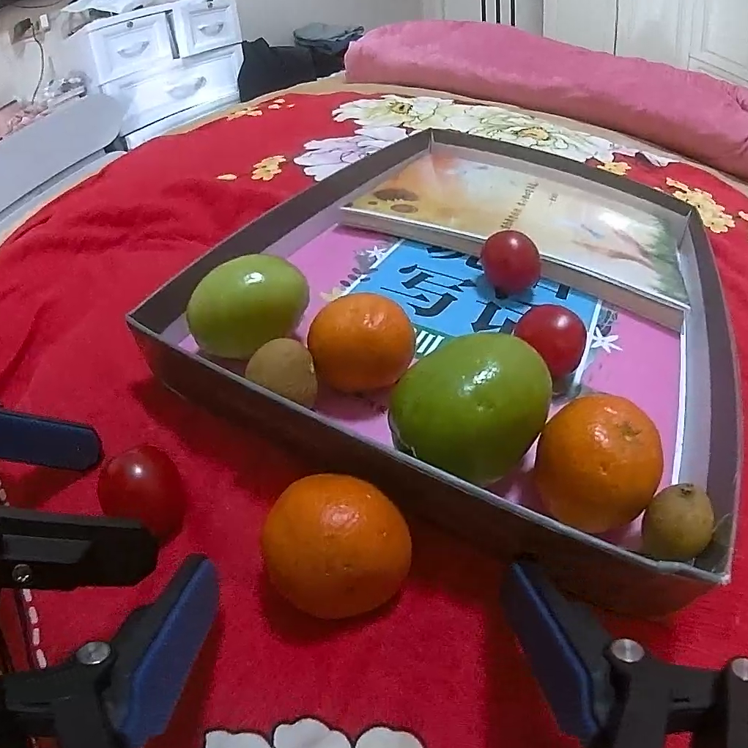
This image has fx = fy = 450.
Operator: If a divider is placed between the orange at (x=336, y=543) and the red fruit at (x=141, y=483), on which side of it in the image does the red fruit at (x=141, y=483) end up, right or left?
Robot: left
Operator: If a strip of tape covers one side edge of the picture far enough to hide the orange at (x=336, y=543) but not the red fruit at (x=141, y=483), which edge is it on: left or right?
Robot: right
